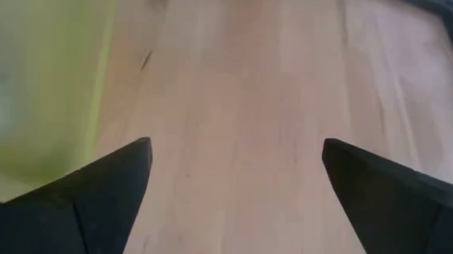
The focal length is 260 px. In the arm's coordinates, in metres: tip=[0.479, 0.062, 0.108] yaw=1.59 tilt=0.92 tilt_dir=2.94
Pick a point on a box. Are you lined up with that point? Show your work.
Box: at (28, 74)
Going straight down, the gripper lands at: (188, 203)
Offset right in the image ≈ -0.140 m
Offset up in the image ≈ 0.092 m
Image right, in the arm's axes = (cos(yaw), sin(yaw)) = (cos(1.59), sin(1.59)) = (-0.019, 1.000)
Image up, in the arm's axes = (-sin(yaw), cos(yaw)) = (-1.000, -0.019)
Move = offset right × image right + offset up × image up = -0.140 × (-0.019, 1.000) + 0.092 × (-1.000, -0.019) = (-0.089, -0.142) m
New position = tip + move = (0.479, 0.062) + (-0.089, -0.142) = (0.390, -0.080) m
Distance to move = √((-0.089)² + (-0.142)²) = 0.168 m
Lined up (within 0.02 m)? 0.168 ≥ 0.02, so no
